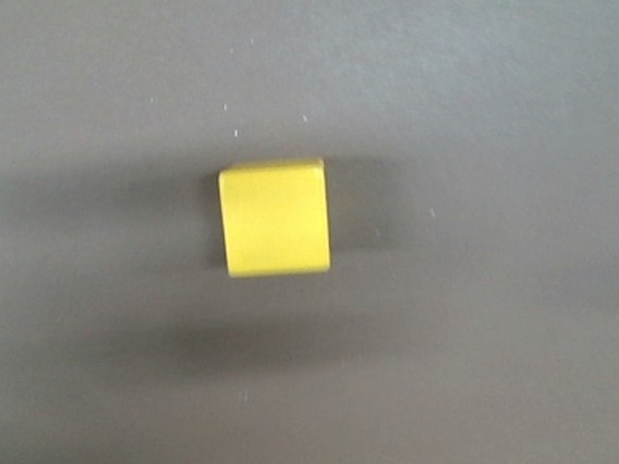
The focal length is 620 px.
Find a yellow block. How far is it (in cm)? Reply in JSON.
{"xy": [273, 201], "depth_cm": 30.1}
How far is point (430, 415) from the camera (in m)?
0.365
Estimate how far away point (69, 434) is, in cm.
37.6
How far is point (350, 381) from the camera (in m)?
0.362
